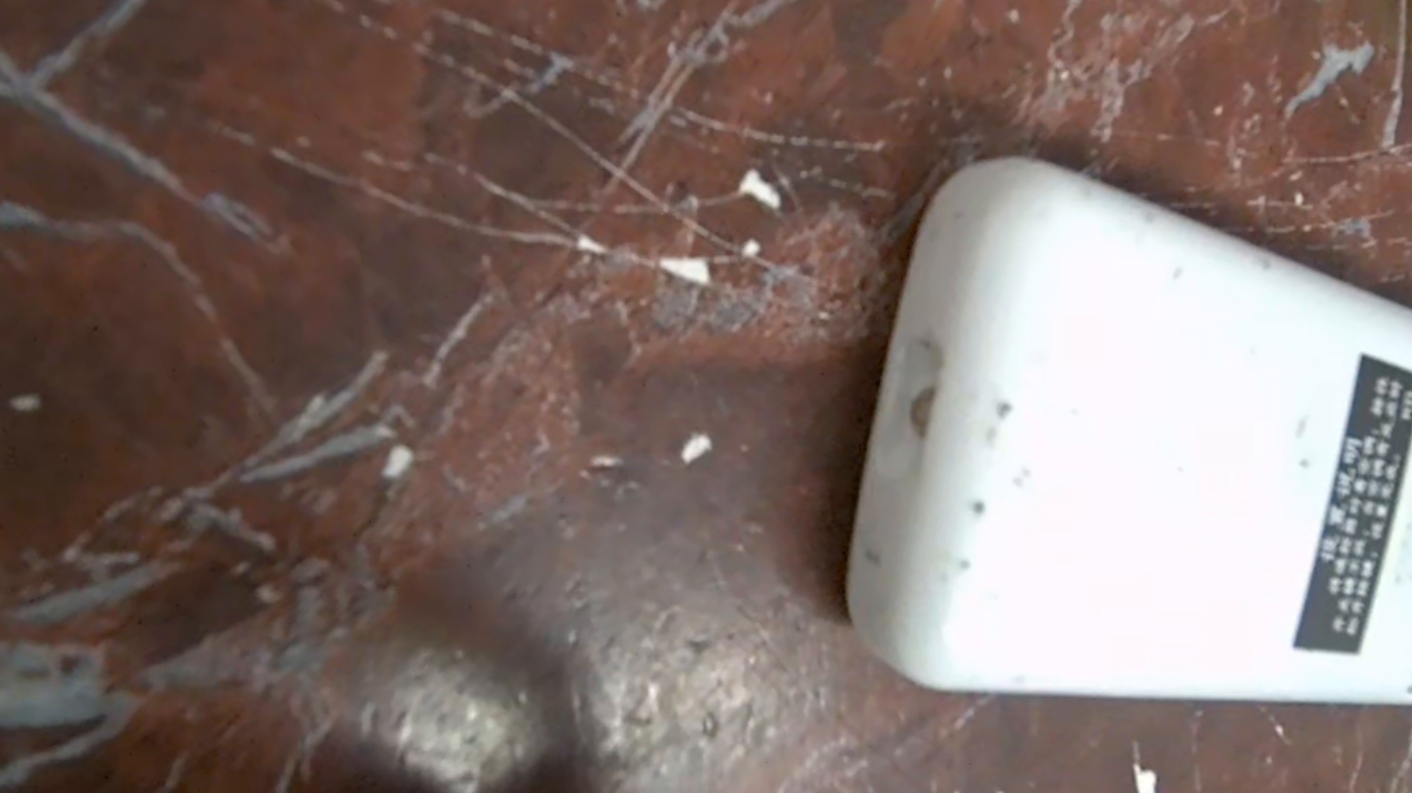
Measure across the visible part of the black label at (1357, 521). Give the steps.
Physical span ≈ 3.7 cm
Opposite edges: (1328, 650), (1394, 366)
Span in pixels = √((1394 - 1328)² + (650 - 366)²) = 292 px
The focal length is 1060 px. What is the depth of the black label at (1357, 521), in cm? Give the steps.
Distance from the camera = focal length × physical span / span in pixels = 1060 × 3.7 / 292 = 13.4 cm
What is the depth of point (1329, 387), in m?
0.135
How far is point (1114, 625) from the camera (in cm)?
12.1
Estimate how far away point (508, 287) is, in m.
0.098
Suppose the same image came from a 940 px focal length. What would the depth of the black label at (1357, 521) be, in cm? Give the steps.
Distance from the camera = focal length × physical span / span in pixels = 940 × 3.7 / 292 = 11.9 cm
